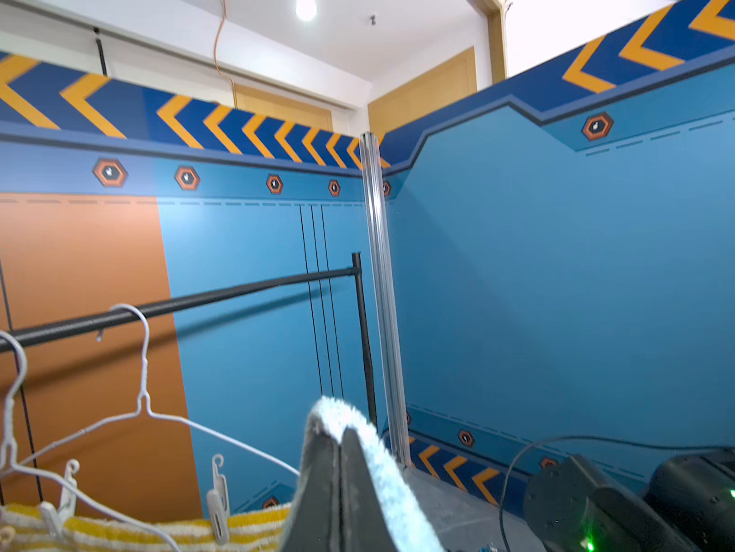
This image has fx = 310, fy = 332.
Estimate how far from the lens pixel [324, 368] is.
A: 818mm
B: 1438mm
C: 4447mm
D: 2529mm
A: 818mm
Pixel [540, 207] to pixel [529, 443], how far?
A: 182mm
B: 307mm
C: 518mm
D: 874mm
C: 518mm
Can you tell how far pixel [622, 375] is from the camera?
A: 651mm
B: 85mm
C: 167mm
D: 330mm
A: 651mm
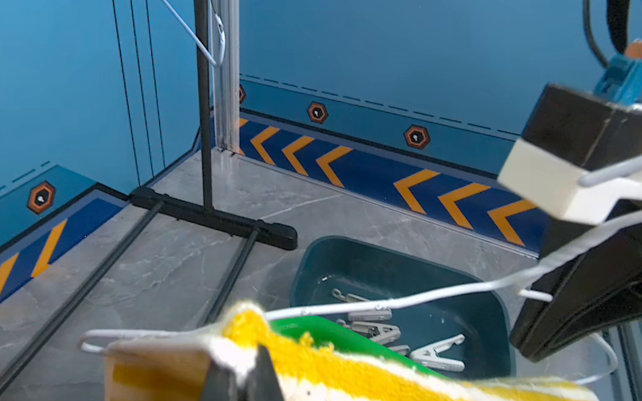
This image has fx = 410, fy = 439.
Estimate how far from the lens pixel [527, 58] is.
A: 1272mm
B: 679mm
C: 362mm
B: 679mm
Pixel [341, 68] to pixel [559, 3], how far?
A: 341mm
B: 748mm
A: 341mm
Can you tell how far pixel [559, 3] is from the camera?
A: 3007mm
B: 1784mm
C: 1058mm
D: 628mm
D: 628mm
